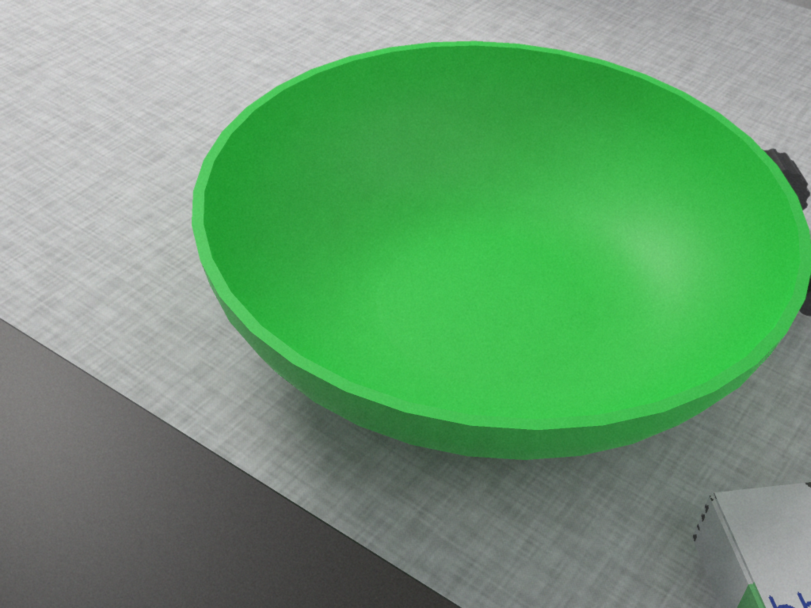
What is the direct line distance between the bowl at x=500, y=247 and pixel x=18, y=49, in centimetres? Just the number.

21.7

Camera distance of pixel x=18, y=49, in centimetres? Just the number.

40.6

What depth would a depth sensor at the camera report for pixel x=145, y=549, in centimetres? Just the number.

19.6

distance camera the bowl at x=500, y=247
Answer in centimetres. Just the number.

32.3

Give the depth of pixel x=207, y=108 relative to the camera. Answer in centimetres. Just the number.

38.1

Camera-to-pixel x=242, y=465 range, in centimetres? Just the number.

26.2

